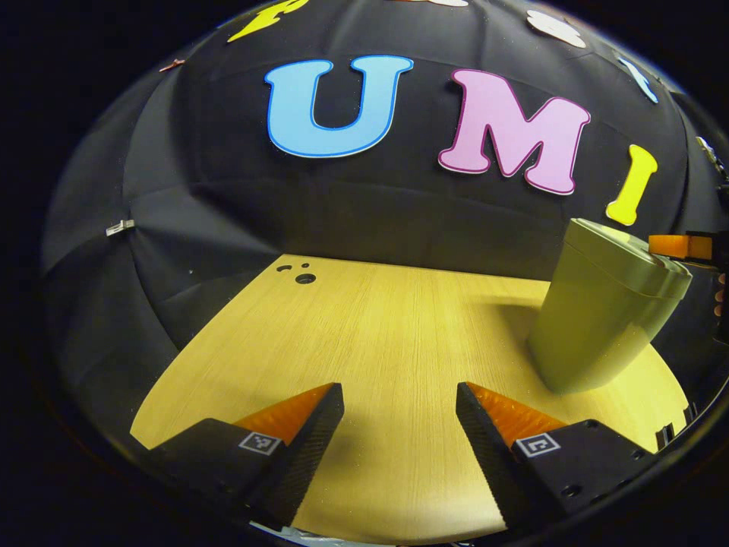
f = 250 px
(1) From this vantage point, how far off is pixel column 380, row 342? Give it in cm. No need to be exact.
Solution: 42 cm
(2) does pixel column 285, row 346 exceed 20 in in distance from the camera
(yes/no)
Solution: no
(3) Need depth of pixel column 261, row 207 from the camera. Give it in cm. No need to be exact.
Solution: 60 cm
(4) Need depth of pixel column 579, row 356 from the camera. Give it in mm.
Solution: 220 mm
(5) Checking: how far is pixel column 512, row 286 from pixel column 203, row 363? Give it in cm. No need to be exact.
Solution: 77 cm
